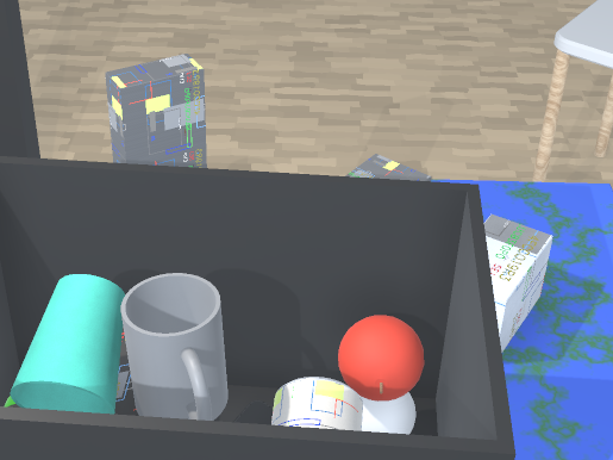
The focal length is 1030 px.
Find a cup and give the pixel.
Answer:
(75,349)

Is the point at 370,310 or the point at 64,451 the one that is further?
the point at 370,310

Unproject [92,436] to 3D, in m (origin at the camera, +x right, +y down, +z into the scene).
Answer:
(-0.118, 0.114, 0.568)

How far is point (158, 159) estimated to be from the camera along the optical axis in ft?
3.427

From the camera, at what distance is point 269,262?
0.809 metres

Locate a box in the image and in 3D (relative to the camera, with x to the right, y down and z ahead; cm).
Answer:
(158, 113), at (-14.6, -11.5, 101.5)

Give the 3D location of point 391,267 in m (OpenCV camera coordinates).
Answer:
(0.066, 0.029, 0.804)

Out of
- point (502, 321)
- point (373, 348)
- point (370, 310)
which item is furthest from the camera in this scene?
point (502, 321)

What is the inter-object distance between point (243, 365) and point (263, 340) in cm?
3.5

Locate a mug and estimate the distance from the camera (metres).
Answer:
[175,353], 0.678 metres

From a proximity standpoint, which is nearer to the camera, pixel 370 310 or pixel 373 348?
pixel 373 348

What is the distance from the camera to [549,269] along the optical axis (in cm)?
104.0

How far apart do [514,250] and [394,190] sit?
8.80 inches

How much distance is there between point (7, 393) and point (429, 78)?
2121 millimetres

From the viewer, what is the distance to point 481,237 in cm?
71.1

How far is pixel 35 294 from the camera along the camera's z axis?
84.3cm

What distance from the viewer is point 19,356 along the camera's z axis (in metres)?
0.887

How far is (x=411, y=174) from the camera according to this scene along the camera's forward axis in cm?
102.7

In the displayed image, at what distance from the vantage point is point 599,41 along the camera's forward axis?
1999 mm

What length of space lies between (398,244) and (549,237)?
0.228 meters
